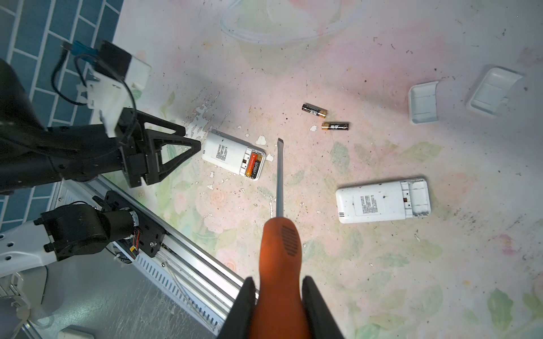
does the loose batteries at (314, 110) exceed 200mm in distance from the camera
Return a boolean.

True

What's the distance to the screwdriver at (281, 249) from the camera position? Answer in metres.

Roughly 0.092m.

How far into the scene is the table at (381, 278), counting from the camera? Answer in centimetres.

Roughly 30.9cm.

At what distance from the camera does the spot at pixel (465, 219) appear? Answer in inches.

Roughly 10.8in.

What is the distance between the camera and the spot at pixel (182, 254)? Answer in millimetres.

Roughly 427mm.

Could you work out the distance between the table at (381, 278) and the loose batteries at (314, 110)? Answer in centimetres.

Roughly 28.2cm.

